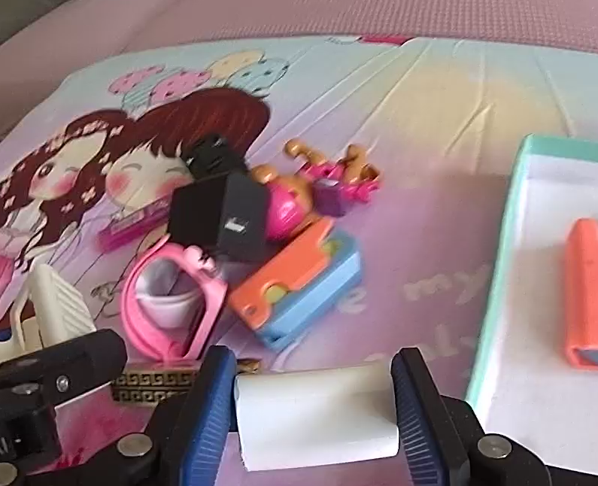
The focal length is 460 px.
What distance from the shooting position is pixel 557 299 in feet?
0.631

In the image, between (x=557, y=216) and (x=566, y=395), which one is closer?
(x=566, y=395)

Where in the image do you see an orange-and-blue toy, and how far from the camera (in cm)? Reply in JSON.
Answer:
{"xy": [300, 286], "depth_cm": 22.4}

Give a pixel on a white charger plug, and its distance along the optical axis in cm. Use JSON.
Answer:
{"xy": [320, 413], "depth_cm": 11.0}

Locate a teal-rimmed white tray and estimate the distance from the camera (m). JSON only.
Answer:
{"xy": [519, 248], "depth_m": 0.216}

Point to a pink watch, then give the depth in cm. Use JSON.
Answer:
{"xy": [172, 301], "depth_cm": 23.2}

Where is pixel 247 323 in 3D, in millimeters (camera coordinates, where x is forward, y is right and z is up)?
(220, -25, -39)

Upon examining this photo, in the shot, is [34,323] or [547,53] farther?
[547,53]

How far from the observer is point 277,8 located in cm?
53.6

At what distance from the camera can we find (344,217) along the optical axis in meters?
0.268

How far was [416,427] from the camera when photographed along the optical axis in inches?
3.56

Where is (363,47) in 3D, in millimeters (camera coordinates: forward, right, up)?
(396, 59, 179)

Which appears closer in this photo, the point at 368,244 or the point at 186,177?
the point at 368,244

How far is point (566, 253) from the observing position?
0.632 ft

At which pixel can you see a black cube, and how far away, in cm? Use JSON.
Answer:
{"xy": [221, 214], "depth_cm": 21.6}

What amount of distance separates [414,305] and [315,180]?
89 millimetres

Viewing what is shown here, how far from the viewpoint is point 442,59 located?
0.349 m

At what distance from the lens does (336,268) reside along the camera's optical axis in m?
0.227

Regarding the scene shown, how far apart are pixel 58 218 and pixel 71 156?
7.9 centimetres

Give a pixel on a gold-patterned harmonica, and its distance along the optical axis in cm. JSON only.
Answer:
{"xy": [157, 382], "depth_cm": 21.0}

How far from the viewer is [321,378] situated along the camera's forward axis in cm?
11.4

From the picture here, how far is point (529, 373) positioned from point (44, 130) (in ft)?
1.696

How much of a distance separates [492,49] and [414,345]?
0.282 meters
